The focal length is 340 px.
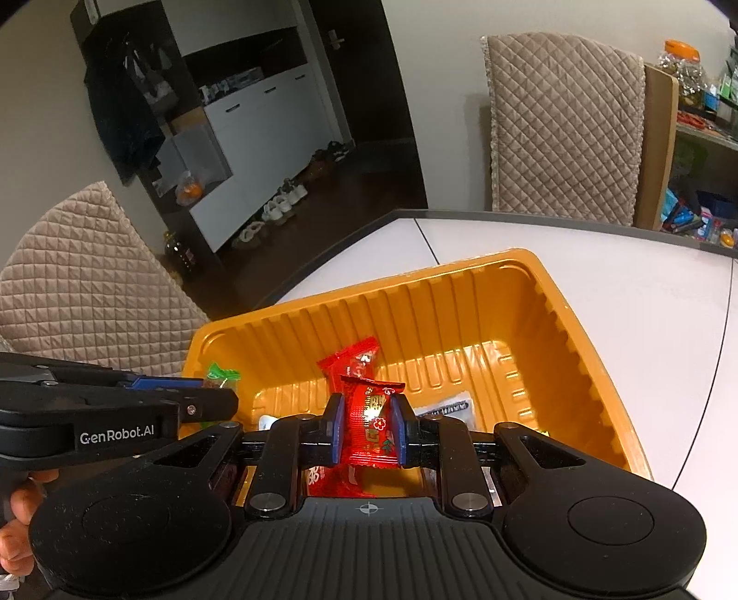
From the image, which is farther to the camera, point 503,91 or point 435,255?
point 503,91

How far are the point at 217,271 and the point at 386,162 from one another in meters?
1.449

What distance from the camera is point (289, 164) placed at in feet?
7.712

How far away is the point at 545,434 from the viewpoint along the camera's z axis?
192 millimetres

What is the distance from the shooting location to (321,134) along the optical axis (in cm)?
258.0

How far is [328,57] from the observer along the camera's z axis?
2275 millimetres

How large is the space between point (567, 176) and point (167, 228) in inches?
85.48

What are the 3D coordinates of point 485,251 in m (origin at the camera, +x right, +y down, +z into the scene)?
(0.123, -0.070, 0.341)

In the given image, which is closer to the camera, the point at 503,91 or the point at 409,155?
the point at 503,91

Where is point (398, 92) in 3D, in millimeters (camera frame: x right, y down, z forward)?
(240, -1779, 2285)

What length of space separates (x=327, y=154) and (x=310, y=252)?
126.8cm

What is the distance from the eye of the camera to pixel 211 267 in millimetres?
2010

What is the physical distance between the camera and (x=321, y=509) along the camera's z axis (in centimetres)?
5.6

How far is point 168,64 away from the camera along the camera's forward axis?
1342mm

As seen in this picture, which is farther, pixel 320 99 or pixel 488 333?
pixel 320 99

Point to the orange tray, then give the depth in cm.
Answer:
(577, 323), 17.5 cm

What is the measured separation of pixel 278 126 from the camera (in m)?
2.162

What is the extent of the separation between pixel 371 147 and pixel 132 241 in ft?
8.188
